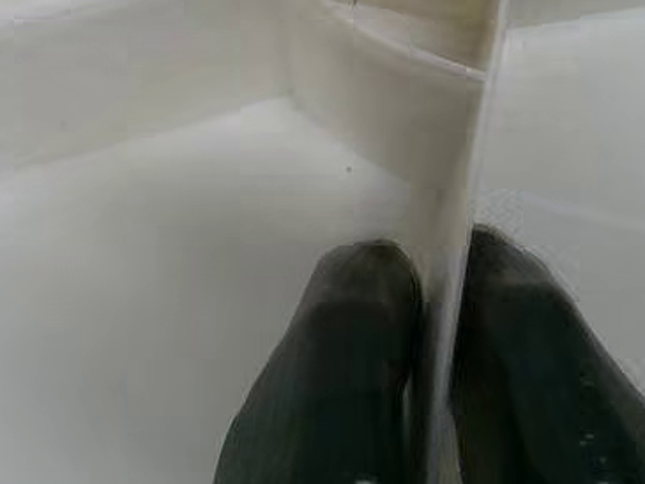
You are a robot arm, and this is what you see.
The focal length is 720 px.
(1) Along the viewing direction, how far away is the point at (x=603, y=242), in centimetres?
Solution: 11.1 cm
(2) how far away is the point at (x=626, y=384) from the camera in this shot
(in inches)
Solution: 2.6 in
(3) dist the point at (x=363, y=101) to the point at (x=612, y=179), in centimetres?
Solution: 4.2 cm
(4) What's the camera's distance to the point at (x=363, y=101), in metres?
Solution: 0.108 m
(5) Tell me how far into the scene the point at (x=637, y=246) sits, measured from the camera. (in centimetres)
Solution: 11.1 cm
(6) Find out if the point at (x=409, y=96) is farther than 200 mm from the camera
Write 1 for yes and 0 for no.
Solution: 0
